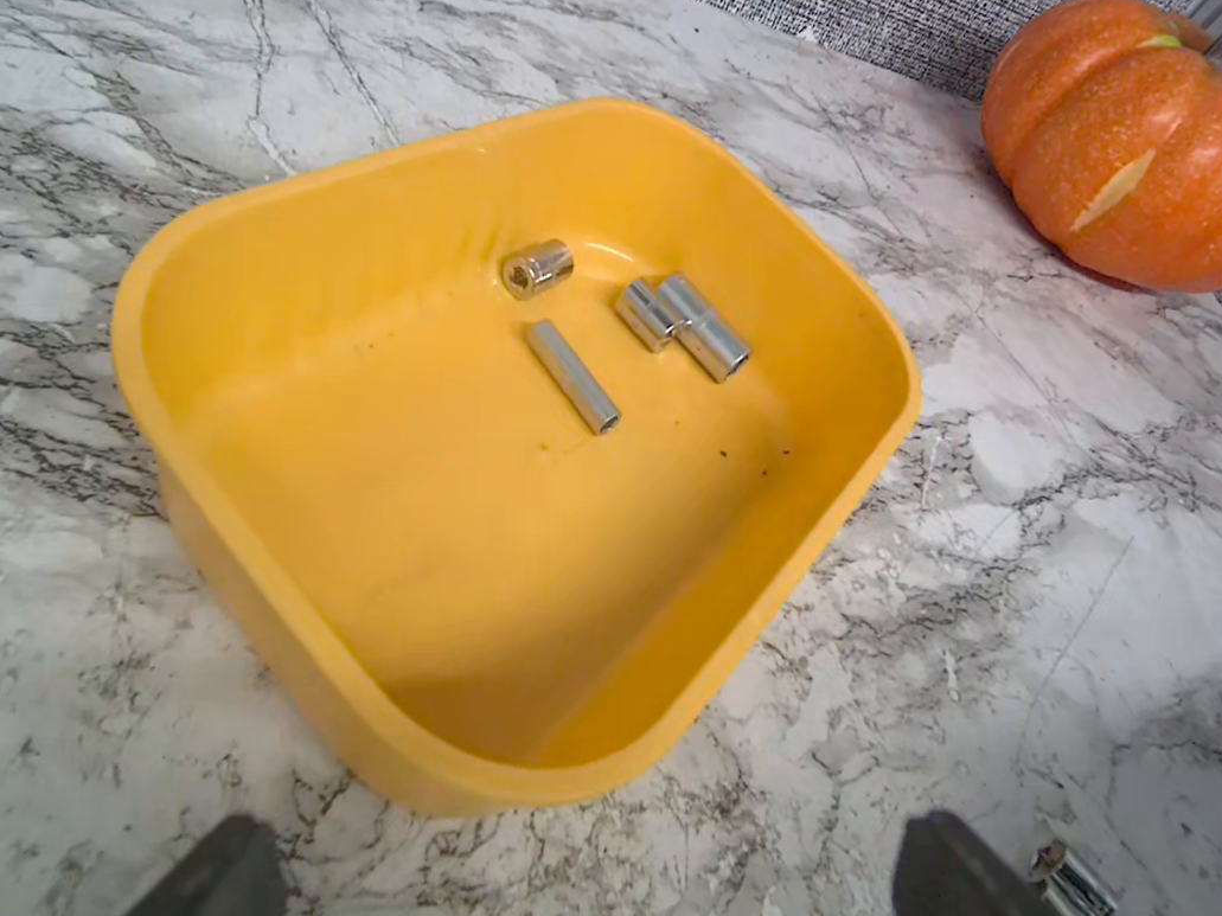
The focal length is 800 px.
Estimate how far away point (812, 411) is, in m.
0.307
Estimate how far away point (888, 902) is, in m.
0.228
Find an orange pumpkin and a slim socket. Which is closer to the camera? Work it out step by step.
Orange pumpkin: at (1162, 165), depth ≈ 46.3 cm
Slim socket: at (554, 352), depth ≈ 28.2 cm
Depths: 28.2 < 46.3
Closer to the camera: slim socket
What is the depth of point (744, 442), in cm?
30.6
